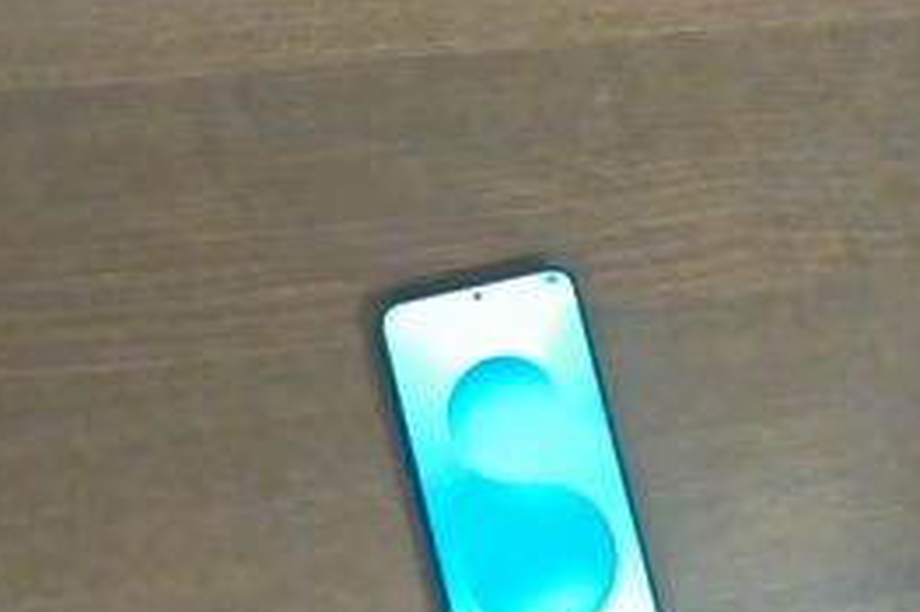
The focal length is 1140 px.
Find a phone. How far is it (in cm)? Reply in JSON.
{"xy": [487, 344], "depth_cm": 41.3}
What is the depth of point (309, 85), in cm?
42.2
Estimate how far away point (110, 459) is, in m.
0.389
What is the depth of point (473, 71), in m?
0.436
